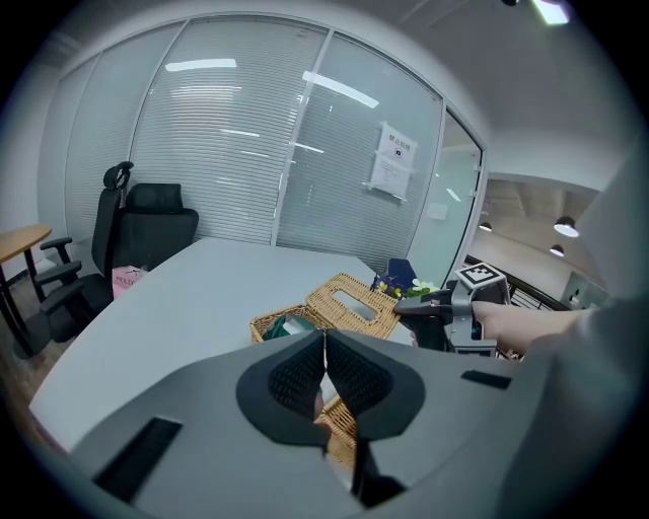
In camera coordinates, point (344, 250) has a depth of 107 cm.
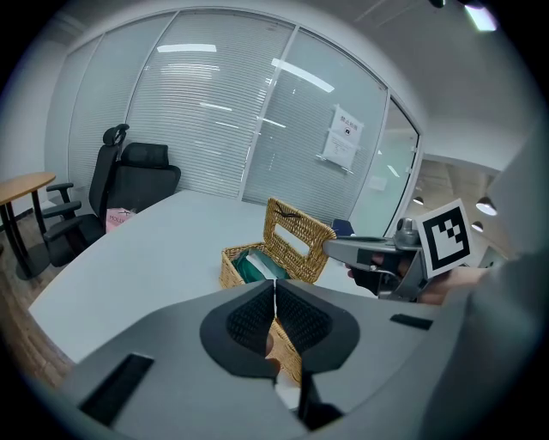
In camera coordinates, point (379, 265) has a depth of 13 cm.
